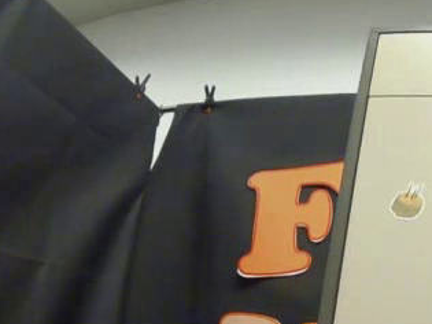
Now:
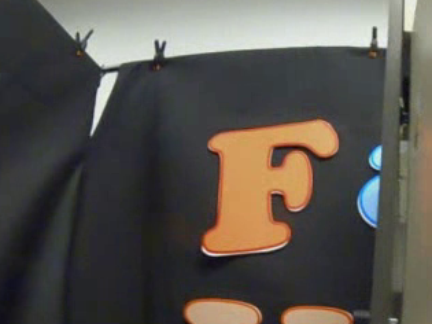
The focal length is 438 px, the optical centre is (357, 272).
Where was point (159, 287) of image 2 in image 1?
[202, 301]
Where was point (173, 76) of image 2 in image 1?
[221, 118]
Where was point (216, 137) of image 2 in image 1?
[254, 176]
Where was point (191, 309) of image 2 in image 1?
[225, 321]
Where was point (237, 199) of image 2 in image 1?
[269, 230]
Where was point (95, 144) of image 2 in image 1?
[153, 177]
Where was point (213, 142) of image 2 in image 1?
[252, 179]
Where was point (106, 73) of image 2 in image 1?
[164, 113]
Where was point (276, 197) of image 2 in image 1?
[301, 229]
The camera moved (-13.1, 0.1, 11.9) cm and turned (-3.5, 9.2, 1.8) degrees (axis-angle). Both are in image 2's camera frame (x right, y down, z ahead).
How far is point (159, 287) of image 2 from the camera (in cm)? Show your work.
In image 1: (202, 301)
Lens distortion: too large to triangulate
Depth by eye ≈ 83.7 cm
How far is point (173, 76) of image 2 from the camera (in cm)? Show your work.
In image 1: (221, 118)
Lens distortion: too large to triangulate
Depth by eye ≈ 93.4 cm
